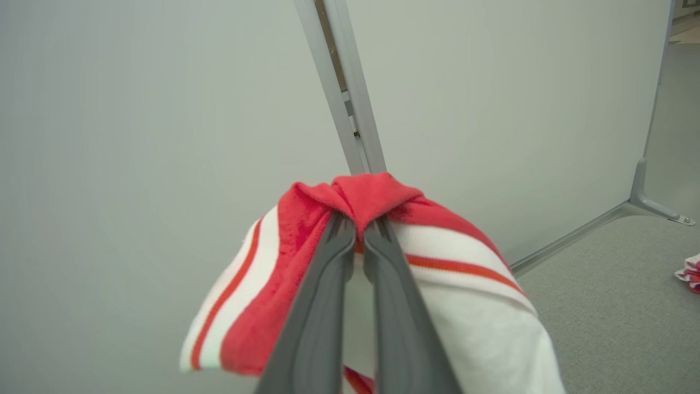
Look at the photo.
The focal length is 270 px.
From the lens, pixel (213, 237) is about 21.1 inches away.
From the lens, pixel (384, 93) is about 20.4 inches away.
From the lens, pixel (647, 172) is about 32.0 inches away.
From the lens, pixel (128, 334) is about 22.4 inches away.
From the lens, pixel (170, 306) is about 22.4 inches away.
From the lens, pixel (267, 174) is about 20.3 inches away.
